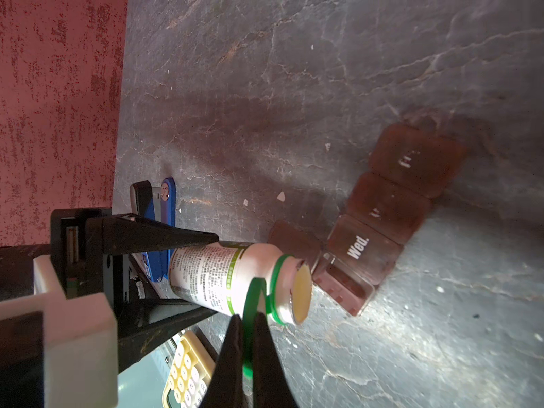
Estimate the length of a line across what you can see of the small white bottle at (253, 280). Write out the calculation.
Actual size ≈ 10.6 cm
Opposite edges: (169, 266), (311, 290)
Apparent size = √((311 − 169)² + (290 − 266)²) = 144 px
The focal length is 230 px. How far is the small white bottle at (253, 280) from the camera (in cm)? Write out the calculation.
Distance from the camera = focal length × actual size ÷ apparent size = 230 × 10.6 ÷ 144 = 16.9 cm
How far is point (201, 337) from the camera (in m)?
0.320
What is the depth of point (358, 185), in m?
0.147
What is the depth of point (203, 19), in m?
0.301
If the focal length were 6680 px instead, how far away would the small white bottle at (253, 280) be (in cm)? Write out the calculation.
Distance from the camera = focal length × actual size ÷ apparent size = 6680 × 10.6 ÷ 144 = 491.7 cm
